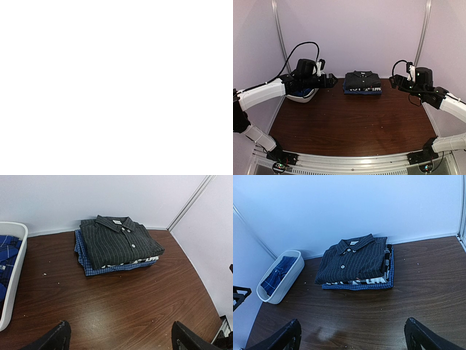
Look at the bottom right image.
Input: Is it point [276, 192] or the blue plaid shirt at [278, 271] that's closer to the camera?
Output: point [276, 192]
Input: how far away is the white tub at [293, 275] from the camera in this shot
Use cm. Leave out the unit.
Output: 61.0
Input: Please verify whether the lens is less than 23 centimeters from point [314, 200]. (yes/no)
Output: No.
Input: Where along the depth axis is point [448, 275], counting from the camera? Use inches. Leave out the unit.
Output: 12.8
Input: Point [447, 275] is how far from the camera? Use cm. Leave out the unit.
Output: 32.8
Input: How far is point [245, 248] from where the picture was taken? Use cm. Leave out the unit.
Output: 62.0
